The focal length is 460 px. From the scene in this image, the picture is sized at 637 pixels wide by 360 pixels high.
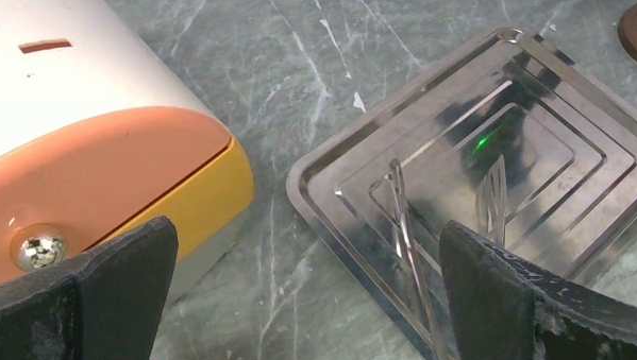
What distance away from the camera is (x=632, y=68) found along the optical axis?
1.689 ft

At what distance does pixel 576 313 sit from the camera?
0.075m

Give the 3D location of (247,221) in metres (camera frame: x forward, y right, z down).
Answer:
(0.438, -0.067, 0.039)

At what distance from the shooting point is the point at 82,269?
97 millimetres

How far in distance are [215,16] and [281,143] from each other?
0.646ft

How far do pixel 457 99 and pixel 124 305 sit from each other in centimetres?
44.8

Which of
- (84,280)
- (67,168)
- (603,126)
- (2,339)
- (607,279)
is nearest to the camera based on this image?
(2,339)

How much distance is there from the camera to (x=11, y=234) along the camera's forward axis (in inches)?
7.99

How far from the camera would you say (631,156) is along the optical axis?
465 mm

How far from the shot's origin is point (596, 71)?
1.680ft

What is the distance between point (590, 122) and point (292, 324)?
374 mm

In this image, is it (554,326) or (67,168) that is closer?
(554,326)

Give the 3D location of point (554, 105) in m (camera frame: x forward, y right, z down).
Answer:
(0.491, 0.257, -0.081)

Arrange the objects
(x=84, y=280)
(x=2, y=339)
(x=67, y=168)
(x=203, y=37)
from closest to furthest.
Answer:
(x=2, y=339) < (x=84, y=280) < (x=67, y=168) < (x=203, y=37)

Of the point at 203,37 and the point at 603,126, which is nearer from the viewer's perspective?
the point at 603,126

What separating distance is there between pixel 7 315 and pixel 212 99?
44.5 cm

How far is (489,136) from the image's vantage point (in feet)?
1.559

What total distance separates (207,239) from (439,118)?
0.278 metres

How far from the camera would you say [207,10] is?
0.555 meters

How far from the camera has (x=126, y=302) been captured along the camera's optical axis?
0.113 metres

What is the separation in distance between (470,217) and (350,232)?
0.382 ft

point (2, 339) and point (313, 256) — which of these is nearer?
point (2, 339)

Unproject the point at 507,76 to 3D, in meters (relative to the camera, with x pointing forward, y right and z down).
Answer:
(0.508, 0.213, -0.116)
